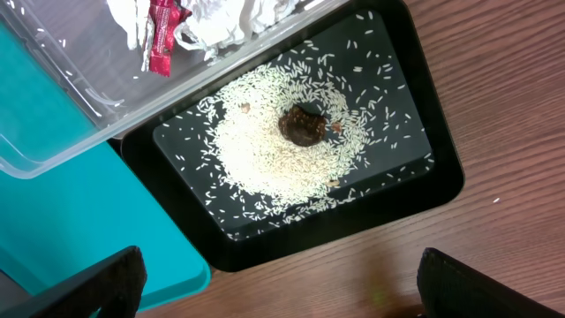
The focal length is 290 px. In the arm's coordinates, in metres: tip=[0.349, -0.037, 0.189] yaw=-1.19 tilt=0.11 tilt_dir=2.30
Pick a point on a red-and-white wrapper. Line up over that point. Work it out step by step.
Red-and-white wrapper: at (162, 35)
Spot straight below the gripper: (302, 103)
Error right in the image ~ -0.108 m
Error up in the image ~ 0.058 m
Image right, in the arm's axes = (cos(yaw), sin(yaw)) = (cos(-1.19), sin(-1.19)) = (0.372, -0.928)
Image up, in the arm's axes = (-sin(yaw), cos(yaw)) = (0.928, 0.372)
Move = error right * image right + error up * image up = -0.108 * (0.372, -0.928) + 0.058 * (0.928, 0.372) = (0.014, 0.122) m
Target = tip + move = (0.349, -0.037) + (0.014, 0.122) = (0.363, 0.085) m
Length of the move = sqrt(0.014**2 + 0.122**2) = 0.123 m
Lined up before the move (within 0.02 m)? 0.123 >= 0.02, so no
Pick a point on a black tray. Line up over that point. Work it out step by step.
Black tray: at (415, 191)
Spot straight below the gripper: (302, 103)
Error right in the image ~ 0.115 m
Error up in the image ~ -0.081 m
Image right, in the arm's axes = (cos(yaw), sin(yaw)) = (cos(-1.19), sin(-1.19)) = (0.372, -0.928)
Image up, in the arm's axes = (-sin(yaw), cos(yaw)) = (0.928, 0.372)
Move = error right * image right + error up * image up = 0.115 * (0.372, -0.928) + (-0.081) * (0.928, 0.372) = (-0.032, -0.137) m
Target = tip + move = (0.349, -0.037) + (-0.032, -0.137) = (0.317, -0.174) m
Length of the move = sqrt((-0.032)**2 + (-0.137)**2) = 0.141 m
Lined up before the move (within 0.02 m)? 0.141 >= 0.02, so no
